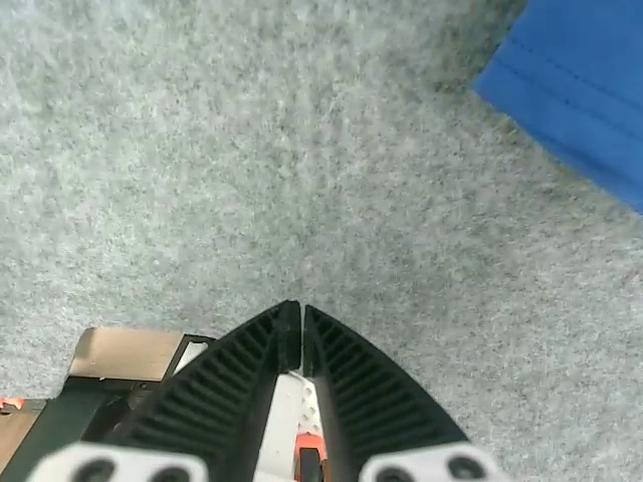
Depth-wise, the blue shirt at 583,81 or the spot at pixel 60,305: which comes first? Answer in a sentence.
The blue shirt at 583,81 sits closer.
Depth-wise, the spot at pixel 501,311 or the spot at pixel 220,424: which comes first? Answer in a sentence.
The spot at pixel 220,424 sits closer.
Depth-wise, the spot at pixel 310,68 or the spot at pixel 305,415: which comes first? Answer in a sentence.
The spot at pixel 310,68 sits closer.
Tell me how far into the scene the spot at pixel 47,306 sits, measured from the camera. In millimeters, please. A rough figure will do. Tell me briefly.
Maybe 228 mm.
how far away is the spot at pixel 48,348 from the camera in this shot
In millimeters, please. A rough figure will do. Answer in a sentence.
Its depth is about 242 mm.
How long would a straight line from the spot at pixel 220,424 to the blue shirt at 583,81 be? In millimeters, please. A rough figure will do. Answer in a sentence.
It comes to 120 mm.
